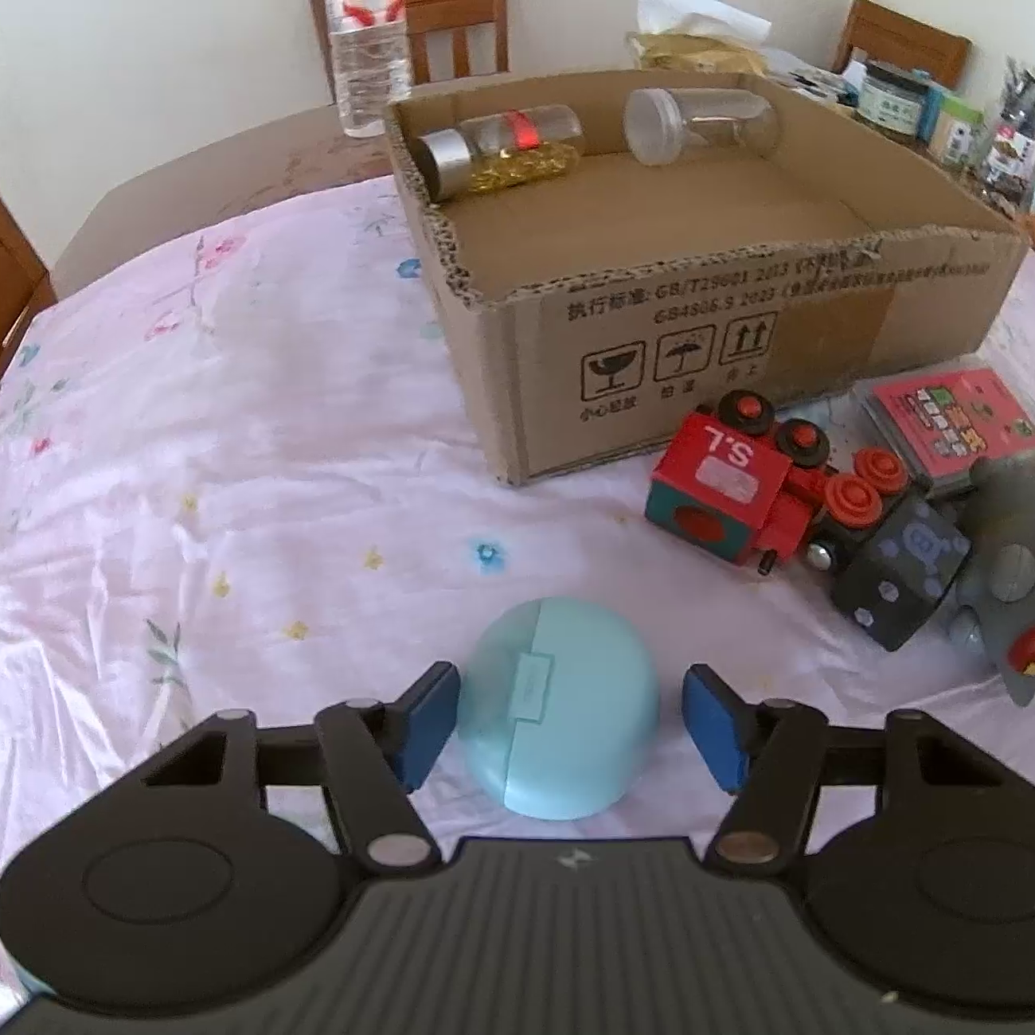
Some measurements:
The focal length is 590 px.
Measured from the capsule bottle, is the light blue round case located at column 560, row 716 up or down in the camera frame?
down
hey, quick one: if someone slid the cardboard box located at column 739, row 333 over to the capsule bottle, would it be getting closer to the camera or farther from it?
farther
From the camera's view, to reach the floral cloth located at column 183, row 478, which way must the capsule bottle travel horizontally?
left
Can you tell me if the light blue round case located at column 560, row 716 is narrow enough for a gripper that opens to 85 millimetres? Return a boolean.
true
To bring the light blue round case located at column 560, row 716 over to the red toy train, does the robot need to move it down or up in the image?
up
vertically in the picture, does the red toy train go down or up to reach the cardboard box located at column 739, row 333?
up
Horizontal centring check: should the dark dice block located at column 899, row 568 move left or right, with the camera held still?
left
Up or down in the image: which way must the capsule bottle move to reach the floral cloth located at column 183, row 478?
down
